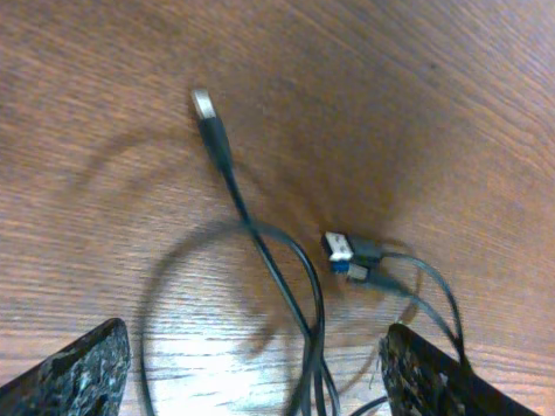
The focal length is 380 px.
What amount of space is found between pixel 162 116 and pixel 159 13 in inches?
1.31

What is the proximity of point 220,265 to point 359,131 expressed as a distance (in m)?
0.088

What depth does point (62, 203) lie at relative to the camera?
0.121 metres

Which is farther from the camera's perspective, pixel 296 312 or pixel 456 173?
pixel 456 173

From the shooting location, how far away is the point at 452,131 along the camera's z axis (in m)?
0.210

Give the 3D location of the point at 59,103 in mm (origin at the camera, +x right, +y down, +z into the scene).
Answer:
(-68, -32, 114)

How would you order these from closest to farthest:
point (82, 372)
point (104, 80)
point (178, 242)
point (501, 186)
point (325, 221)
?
1. point (82, 372)
2. point (104, 80)
3. point (178, 242)
4. point (325, 221)
5. point (501, 186)

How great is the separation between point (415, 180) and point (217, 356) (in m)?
0.133

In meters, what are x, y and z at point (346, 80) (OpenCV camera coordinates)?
(0.030, -0.056, 0.167)

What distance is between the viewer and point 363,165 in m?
0.182

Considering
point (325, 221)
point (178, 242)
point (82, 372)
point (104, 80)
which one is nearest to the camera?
point (82, 372)

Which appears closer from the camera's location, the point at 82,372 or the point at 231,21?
the point at 82,372

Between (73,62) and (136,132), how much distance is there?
0.028m

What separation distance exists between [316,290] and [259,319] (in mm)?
31

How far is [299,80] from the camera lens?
0.509ft

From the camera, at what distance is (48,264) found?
4.82 inches

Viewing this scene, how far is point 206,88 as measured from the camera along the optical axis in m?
0.137

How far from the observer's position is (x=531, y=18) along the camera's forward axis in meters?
0.222

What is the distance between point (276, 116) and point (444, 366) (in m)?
0.110

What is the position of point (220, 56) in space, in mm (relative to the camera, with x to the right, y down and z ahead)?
(-21, -55, 137)

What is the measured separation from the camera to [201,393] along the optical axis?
0.164 m

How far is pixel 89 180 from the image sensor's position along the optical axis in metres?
0.123

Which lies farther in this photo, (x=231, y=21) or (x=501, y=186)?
(x=501, y=186)
